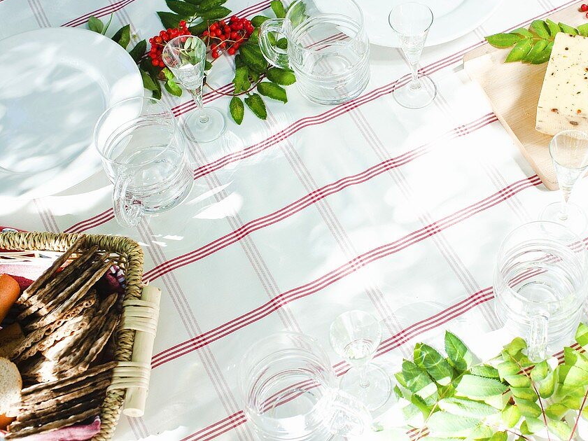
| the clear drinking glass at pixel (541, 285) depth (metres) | 1.17 |
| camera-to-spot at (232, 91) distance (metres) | 1.35 |
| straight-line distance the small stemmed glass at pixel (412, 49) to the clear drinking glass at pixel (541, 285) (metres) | 0.31 |
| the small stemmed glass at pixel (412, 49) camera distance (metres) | 1.25 |
